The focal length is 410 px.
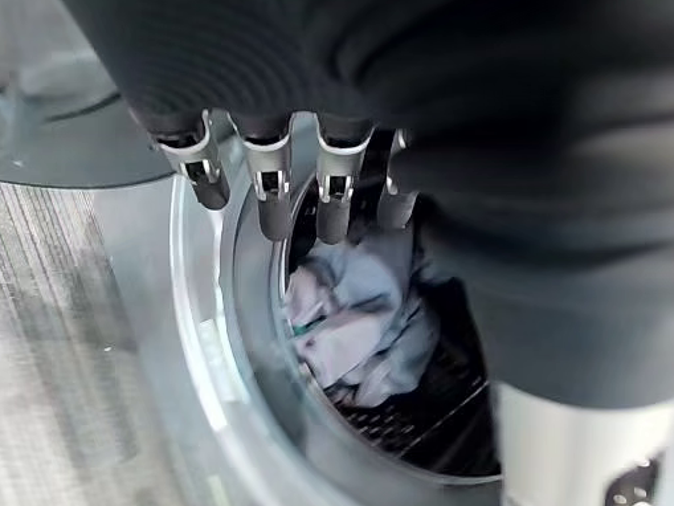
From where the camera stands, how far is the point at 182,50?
0.070 metres

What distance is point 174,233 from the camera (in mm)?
410

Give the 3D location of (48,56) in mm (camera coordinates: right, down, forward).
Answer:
(-171, -116, 251)

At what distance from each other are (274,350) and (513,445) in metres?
0.340

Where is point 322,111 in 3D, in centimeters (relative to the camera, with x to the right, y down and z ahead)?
(-0.3, -2.6, 8.2)

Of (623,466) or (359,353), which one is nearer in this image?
(623,466)

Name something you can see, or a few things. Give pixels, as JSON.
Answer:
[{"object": "clothes", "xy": [358, 319]}]

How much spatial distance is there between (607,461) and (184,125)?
0.111 m

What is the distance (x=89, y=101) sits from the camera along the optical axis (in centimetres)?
27.9

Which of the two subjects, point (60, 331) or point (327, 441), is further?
point (60, 331)

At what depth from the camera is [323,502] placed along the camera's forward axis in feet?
1.102

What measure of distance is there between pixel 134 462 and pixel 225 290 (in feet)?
1.099

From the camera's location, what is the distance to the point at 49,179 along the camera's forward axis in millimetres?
340

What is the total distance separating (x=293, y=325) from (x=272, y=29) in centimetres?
36.7

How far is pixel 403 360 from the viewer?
0.404 metres

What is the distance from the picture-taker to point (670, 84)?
0.155 ft

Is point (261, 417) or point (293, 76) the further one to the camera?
point (261, 417)

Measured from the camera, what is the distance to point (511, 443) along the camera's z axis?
0.265 feet
